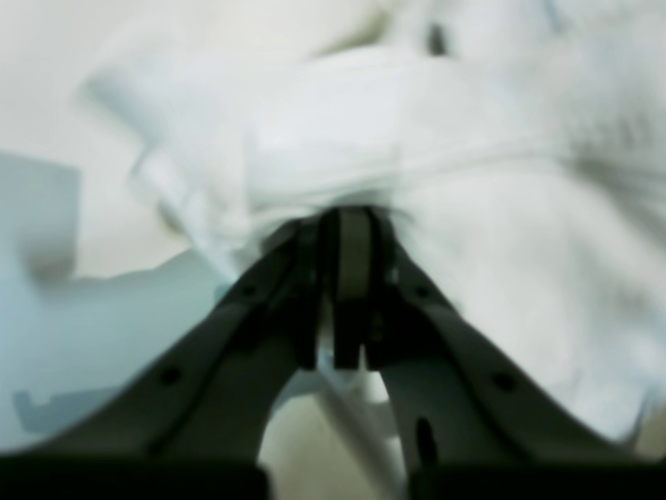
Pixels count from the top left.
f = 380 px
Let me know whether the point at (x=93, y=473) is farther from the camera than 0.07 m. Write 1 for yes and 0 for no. 0
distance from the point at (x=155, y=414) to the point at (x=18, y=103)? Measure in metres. around 0.094 m
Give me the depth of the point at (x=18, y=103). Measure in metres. around 0.099 m
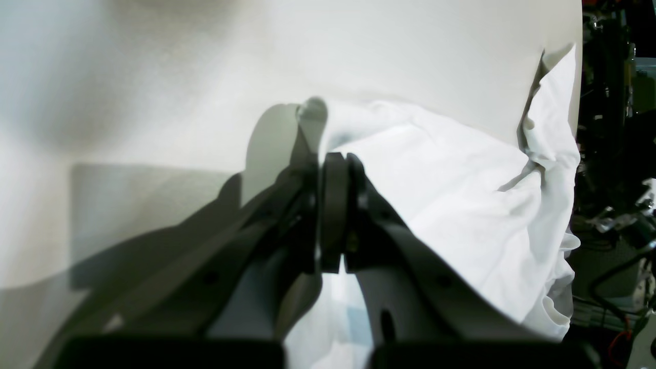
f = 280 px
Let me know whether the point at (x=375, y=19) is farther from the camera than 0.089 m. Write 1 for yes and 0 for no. 1
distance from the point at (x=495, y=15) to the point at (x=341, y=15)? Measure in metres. around 0.192 m
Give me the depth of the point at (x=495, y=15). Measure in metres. around 0.251 m
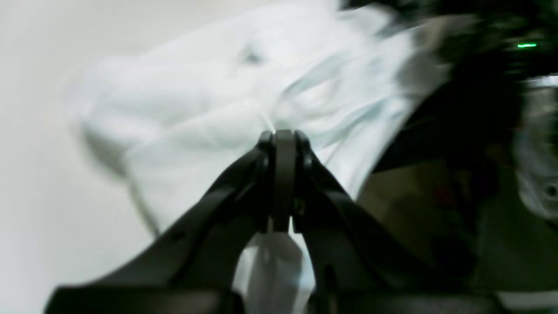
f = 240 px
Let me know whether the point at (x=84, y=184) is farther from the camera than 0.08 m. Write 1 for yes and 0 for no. 1
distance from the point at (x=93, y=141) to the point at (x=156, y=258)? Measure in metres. around 0.161 m
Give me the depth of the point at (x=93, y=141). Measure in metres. around 0.168 m
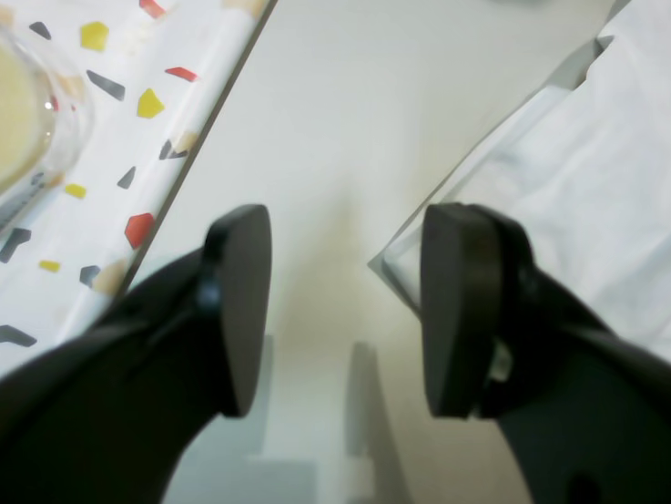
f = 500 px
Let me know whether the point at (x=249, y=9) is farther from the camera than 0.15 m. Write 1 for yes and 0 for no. 1
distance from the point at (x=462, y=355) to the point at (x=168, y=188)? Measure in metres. around 0.164 m
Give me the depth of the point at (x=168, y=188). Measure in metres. around 0.214 m
